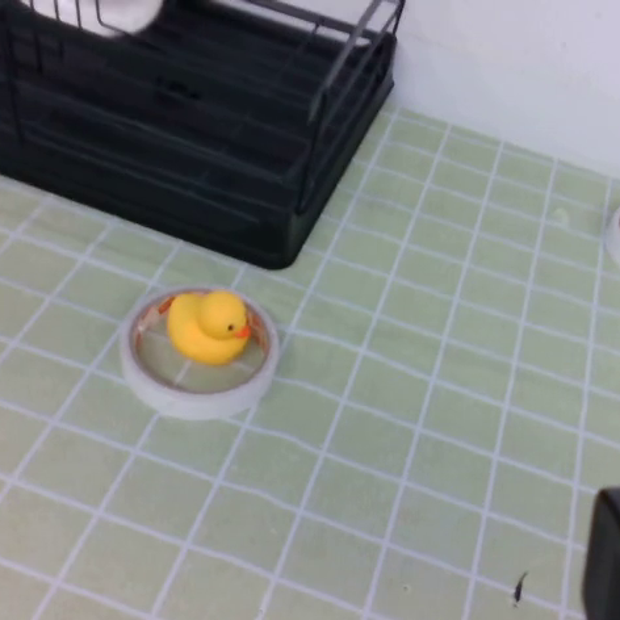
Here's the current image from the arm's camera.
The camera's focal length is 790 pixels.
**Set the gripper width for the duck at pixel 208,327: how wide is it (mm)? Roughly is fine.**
approximately 50 millimeters

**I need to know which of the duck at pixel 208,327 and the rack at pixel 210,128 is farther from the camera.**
the rack

